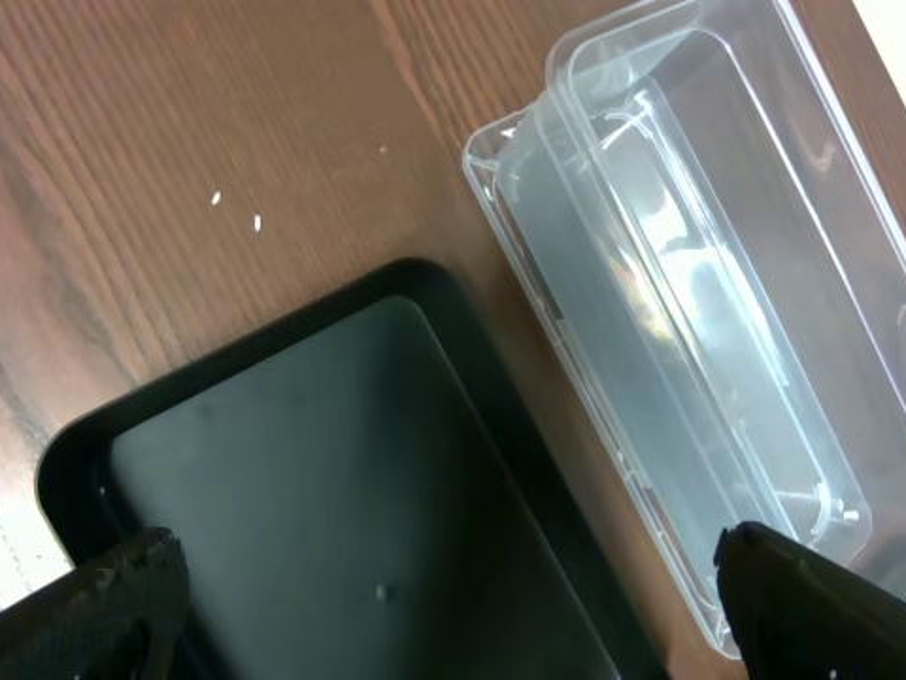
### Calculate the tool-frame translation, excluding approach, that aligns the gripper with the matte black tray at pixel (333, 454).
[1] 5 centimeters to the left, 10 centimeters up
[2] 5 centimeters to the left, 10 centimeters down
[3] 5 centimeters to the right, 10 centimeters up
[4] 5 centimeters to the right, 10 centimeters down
2

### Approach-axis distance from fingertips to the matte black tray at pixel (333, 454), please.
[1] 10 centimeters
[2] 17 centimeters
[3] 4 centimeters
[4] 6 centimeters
2

